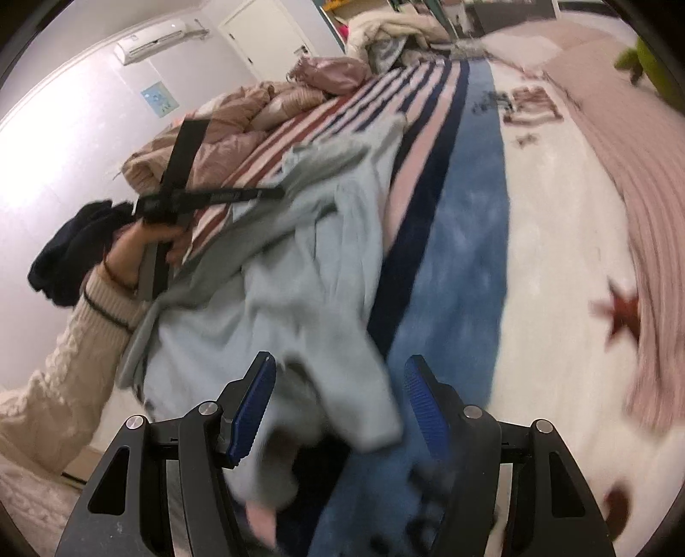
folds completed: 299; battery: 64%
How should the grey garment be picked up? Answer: Pinch a loose fold and lift gently.
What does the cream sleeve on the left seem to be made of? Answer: It seems to be made of knitted yarn.
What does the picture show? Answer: A gripper faces a grey garment spread on a bed with striped bedding, while a hand on the left holds a black handheld device.
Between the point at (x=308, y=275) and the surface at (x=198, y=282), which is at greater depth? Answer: surface at (x=198, y=282)
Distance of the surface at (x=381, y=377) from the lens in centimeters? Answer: 14.2
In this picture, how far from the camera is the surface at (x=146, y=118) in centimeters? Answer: 166.1
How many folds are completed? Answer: 299 folds
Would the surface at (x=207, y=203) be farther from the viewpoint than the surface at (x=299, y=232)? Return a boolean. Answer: false
